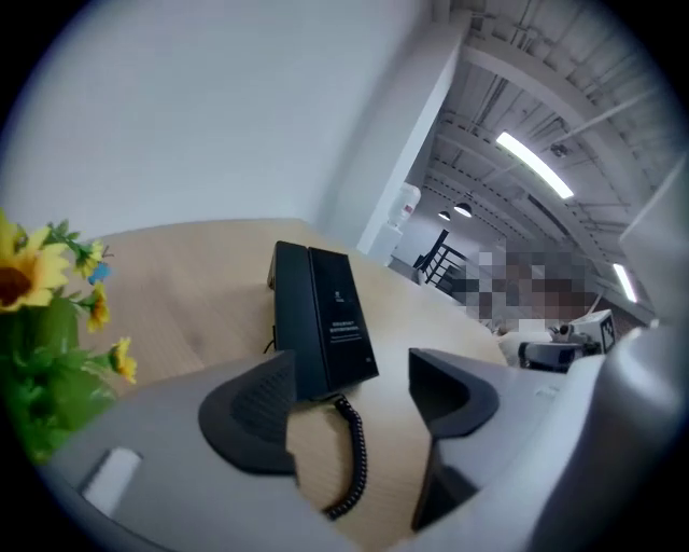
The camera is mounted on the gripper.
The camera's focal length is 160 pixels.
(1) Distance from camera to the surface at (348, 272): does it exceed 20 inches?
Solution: no
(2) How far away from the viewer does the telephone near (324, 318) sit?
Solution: 7.4 inches
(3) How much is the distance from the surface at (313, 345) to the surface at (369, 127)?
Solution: 41.0 inches
